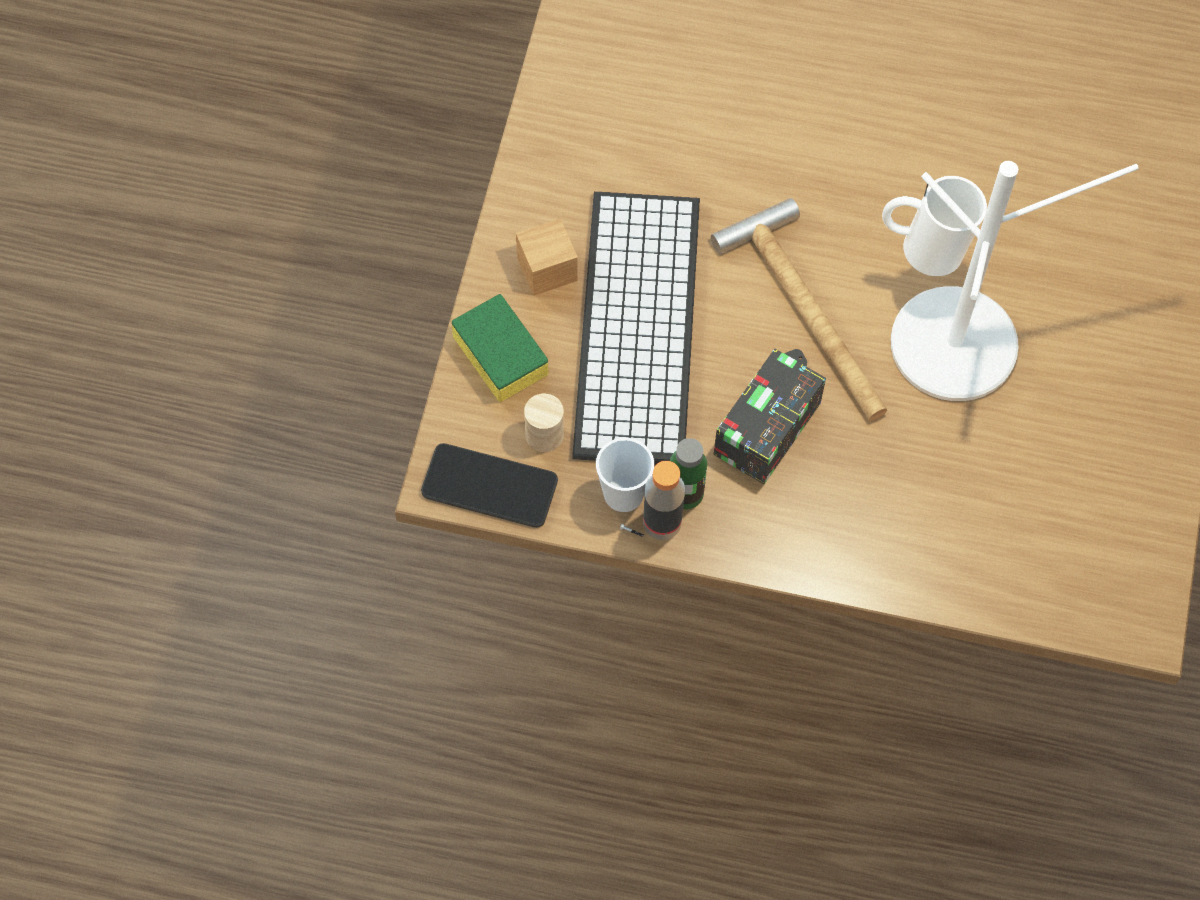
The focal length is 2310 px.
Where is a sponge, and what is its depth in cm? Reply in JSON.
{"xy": [500, 347], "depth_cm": 270.4}
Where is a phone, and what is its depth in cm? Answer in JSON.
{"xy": [489, 485], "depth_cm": 266.2}
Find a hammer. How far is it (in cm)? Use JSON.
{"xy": [800, 295], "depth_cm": 275.3}
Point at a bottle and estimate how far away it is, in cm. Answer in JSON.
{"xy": [691, 470], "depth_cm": 257.7}
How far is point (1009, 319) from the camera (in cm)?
275.4
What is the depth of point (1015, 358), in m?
2.733
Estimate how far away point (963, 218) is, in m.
2.532
